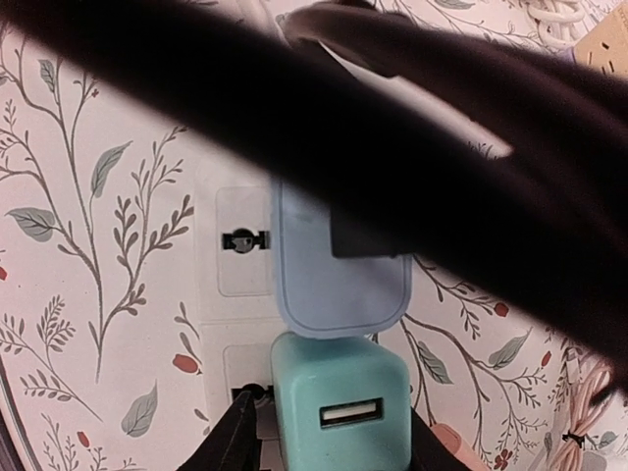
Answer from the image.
- If I'm looking through this camera, how far away is the spot at pixel (x=166, y=360)?
a. 2.6 in b. 1.4 in c. 4.7 in d. 8.7 in
- c.
- I'd like to know which is nearer the camera: the spot at pixel (x=455, y=436) or the spot at pixel (x=507, y=30).
a. the spot at pixel (x=507, y=30) b. the spot at pixel (x=455, y=436)
- b.
- Let me know the depth of the spot at pixel (x=486, y=313).
a. 5.7 in b. 3.2 in c. 10.0 in
- a.
- Find the real distance, not the image one, between the spot at pixel (x=486, y=313) and the spot at pixel (x=572, y=412).
a. 3.9 in b. 1.0 in c. 2.0 in
- a.
- I need to know if the spot at pixel (x=572, y=412) is closer than 10 in to the camera.
a. Yes b. No
- a.
- Is the spot at pixel (x=153, y=203) less than 2.1 in from the camera?
a. No b. Yes
- a.
- For this image, determine the depth of the spot at pixel (x=500, y=393).
a. 2.5 in b. 5.6 in
- b.
- How much is the distance from the spot at pixel (x=166, y=360) to the spot at pixel (x=455, y=436)?
a. 5.0 in b. 2.4 in c. 10.4 in d. 21.8 in
- a.
